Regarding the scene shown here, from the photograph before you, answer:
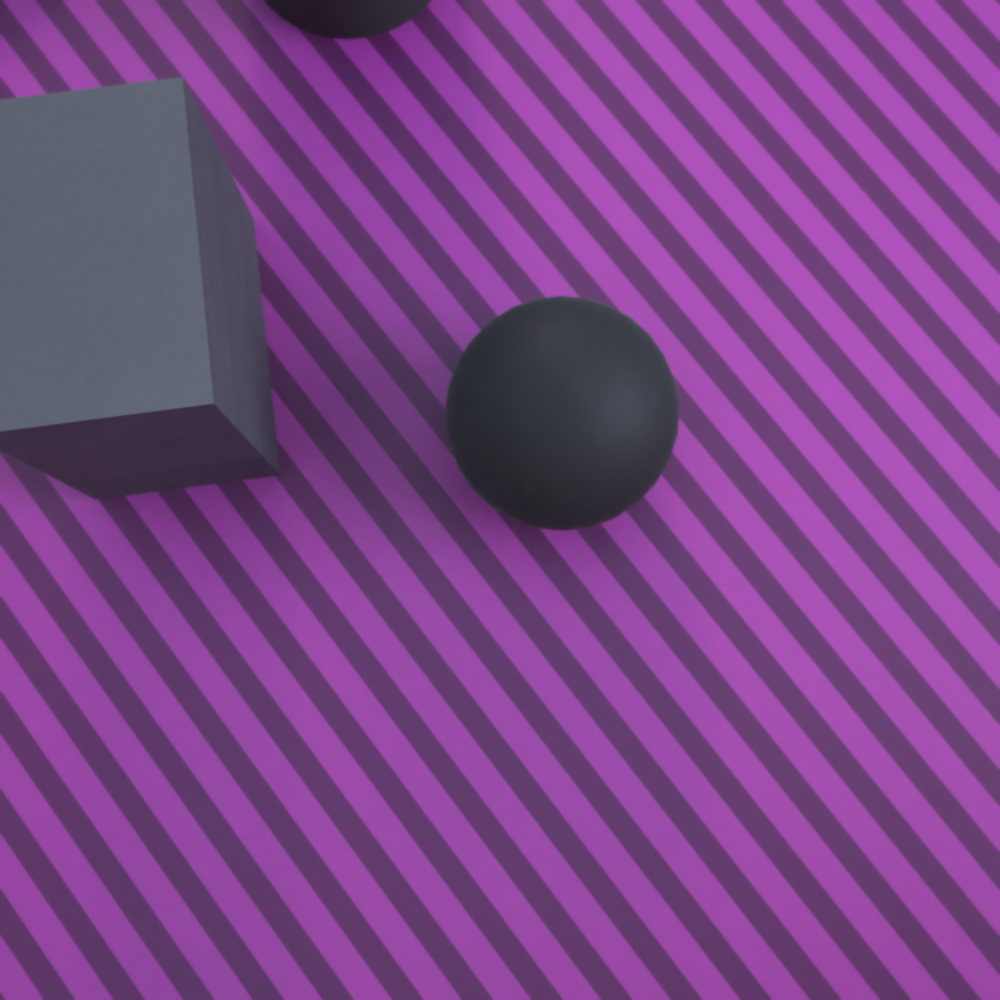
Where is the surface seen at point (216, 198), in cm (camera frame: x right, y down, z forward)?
(-5.0, -5.3, 20.8)

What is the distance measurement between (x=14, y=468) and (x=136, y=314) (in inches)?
2.79

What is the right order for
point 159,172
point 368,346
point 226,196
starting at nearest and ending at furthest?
point 159,172, point 226,196, point 368,346

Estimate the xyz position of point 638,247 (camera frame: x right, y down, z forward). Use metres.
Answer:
(0.029, -0.053, 0.247)

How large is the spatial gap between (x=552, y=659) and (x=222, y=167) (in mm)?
112

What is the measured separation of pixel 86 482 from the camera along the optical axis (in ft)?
0.729

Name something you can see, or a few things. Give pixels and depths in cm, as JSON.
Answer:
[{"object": "block", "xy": [128, 296], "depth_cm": 18.6}]

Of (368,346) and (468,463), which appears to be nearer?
(468,463)

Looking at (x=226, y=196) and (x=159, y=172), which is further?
(x=226, y=196)

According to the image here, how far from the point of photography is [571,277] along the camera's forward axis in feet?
0.806

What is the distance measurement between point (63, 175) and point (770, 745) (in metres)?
0.162

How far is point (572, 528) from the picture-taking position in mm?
215

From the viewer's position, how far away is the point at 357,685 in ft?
0.758

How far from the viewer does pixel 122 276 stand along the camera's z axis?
7.34 inches

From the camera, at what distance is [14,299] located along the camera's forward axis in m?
0.186

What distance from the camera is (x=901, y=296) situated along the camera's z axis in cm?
24.5

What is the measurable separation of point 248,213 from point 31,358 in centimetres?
7.2

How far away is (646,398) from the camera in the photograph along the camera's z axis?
0.663 ft
